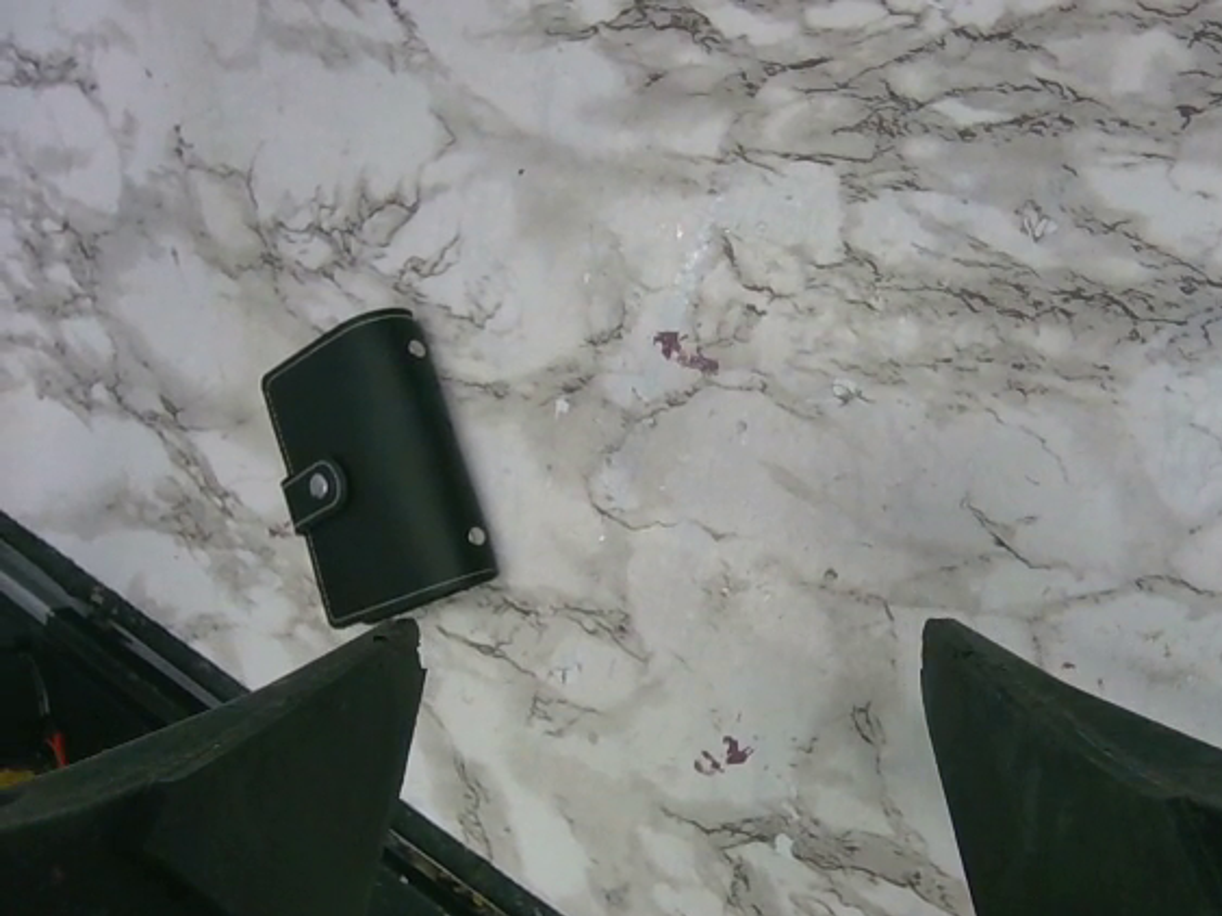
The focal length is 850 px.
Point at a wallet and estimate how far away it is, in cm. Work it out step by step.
Pixel: (378, 489)
Endpoints: (327, 333), (416, 603)
Size in the image = √((416 − 327)² + (603 − 333)²) = 284 px
Actual size ≈ 10.5 cm
Distance from the camera = focal length × actual size / size in the image = 850 × 10.5 / 284 = 31.4 cm
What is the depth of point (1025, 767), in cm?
10.0
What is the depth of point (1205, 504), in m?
0.219
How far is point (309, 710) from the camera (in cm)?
10.7
